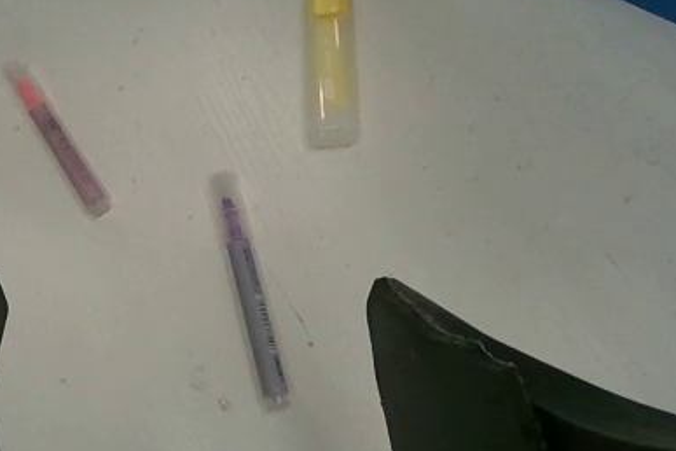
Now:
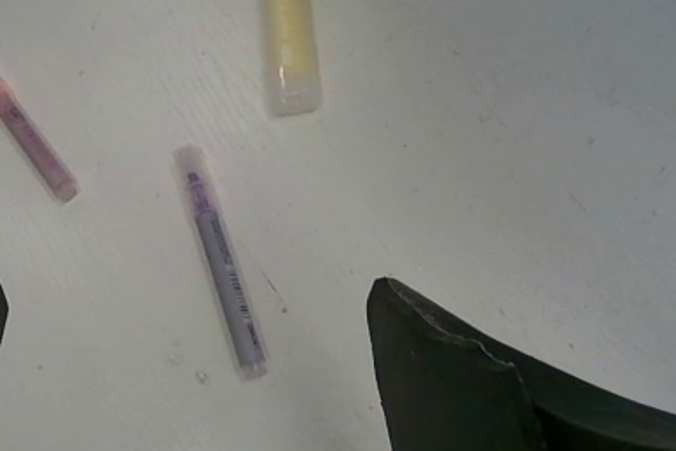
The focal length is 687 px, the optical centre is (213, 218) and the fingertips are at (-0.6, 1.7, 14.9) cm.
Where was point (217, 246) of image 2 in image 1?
[247, 275]
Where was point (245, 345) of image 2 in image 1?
[269, 376]
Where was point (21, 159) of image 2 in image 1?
[56, 171]
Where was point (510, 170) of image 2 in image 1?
[545, 221]
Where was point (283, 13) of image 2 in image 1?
[327, 46]
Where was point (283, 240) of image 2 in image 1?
[314, 273]
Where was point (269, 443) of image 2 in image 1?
out of view
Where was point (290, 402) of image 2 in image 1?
[311, 437]
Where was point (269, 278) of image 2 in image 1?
[297, 311]
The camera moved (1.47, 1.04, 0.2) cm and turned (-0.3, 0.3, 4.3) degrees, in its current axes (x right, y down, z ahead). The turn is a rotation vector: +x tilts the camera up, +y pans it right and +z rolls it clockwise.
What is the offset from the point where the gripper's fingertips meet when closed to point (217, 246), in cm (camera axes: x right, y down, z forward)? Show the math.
Match in image 1: (247, 275)
Lens distortion: small
Corrected for the turn = (247, 275) rotated by (0.3, -0.3, -4.3) degrees = (247, 269)
Disparity in x = 247 - 217 = 30 px
Pixels from centre = 247 - 213 = 34 px
Depth = (focal length * move right - pixels from centre * move ahead) / disparity = (687 * 1.47 - 34 * 0.2) / 30 = (1009.89 - 6.8) / 30 = 1003.09 / 30 = 33.4 cm
Right of the camera = (x - centre x) * depth / focal length = (217 - 213) * 33.4 / 687 = 0.2 cm
Down from the camera = (y - centre y) * depth / focal length = (246 - 218) * 33.4 / 687 = 1.4 cm
From the fingertips = (right, down, depth) - fingertips = (0.2, 1.4, 33.4) - (-0.6, 1.7, 14.9) = (0.8, -0.3, 18.5) cm
Between the fingers? no
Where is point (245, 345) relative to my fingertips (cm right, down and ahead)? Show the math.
Match in image 1: (269, 376)
Lens distortion: small
Corrected for the turn = (269, 376) rotated by (0.3, -0.3, -4.3) degrees = (277, 368)
Disparity in x = 277 - 245 = 32 px
Pixels from centre = 277 - 213 = 64 px
Depth = (focal length * move right - pixels from centre * move ahead) / disparity = (687 * 1.47 - 64 * 0.2) / 32 = (1009.89 - 12.8) / 32 = 997.09 / 32 = 31.2 cm
Right of the camera = (x - centre x) * depth / focal length = (245 - 213) * 31.2 / 687 = 1.5 cm
Down from the camera = (y - centre y) * depth / focal length = (345 - 218) * 31.2 / 687 = 5.8 cm
From the fingertips = (right, down, depth) - fingertips = (1.5, 5.8, 31.2) - (-0.6, 1.7, 14.9) = (2.1, 4.1, 16.3) cm
Between the fingers? no
